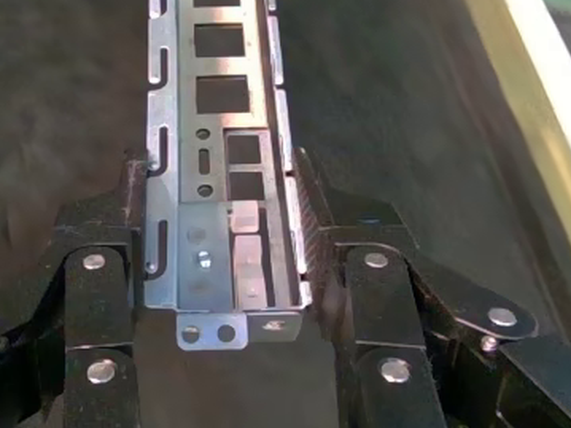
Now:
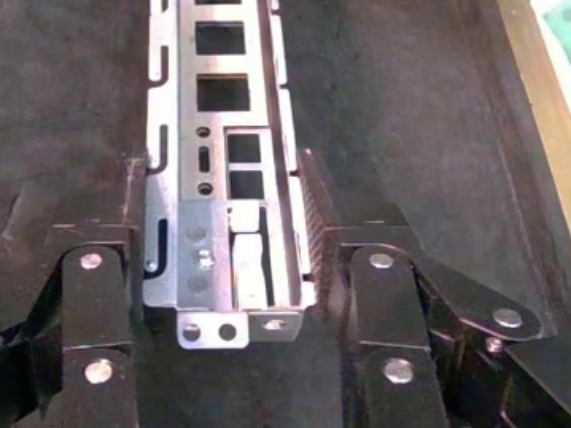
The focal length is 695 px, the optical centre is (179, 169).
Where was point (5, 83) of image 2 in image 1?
[9, 36]
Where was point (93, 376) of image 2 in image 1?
on the gripper
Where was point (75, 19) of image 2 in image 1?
out of view
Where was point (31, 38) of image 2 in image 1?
out of view
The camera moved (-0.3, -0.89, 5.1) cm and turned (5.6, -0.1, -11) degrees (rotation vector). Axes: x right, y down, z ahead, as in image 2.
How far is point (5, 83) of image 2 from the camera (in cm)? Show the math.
Match in image 1: (9, 36)
Lens distortion: small
With the camera's turn undone = (9, 36) rotated by (-5.6, 0.1, 11) degrees = (35, 76)
Shift in x = 35 − 5 = 30 px
Pixels from centre = 35 − 179 = -144 px
Depth = (focal length × move right − pixels from centre × move ahead) / shift = (695 × (-0.3) − (-144) × 5.1) / 30 = (-208.5 − (-734.4)) / 30 = 525.9 / 30 = 17.5 cm
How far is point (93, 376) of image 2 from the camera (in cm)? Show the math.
Match in image 1: it moves with the camera, so can't triangulate
Estimated depth ≈ 9.5 cm
